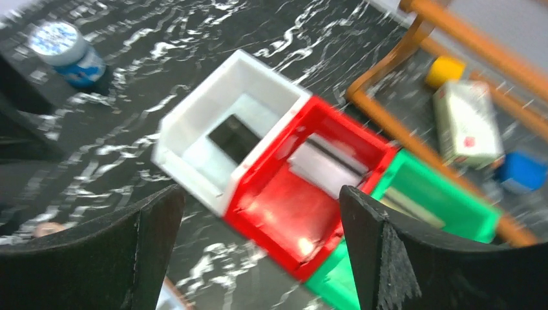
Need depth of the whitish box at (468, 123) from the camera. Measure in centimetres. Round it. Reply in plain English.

It's 36 cm away.

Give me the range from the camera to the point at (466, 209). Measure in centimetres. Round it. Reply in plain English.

It's roughly 30 cm from the lens.

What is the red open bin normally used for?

It is normally used for holding and sorting small items.

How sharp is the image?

The image is blurry, with soft edges throughout.

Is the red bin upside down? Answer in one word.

No

